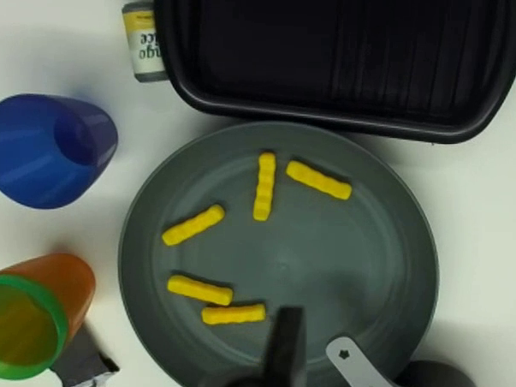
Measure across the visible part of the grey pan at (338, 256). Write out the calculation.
Actual size ≈ 25.1 cm
Edges: (121, 237), (436, 289)
Size in the image = sqrt((436 - 121)^2 + (289 - 237)^2) = 319 px
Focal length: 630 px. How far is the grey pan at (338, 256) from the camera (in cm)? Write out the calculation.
Depth = focal length * actual size / size in the image = 630 * 25.1 / 319 = 49.6 cm
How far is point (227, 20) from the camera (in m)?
0.464
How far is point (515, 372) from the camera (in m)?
0.556
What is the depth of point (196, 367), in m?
0.542
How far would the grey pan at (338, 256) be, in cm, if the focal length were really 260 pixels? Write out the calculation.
Depth = focal length * actual size / size in the image = 260 * 25.1 / 319 = 20.5 cm
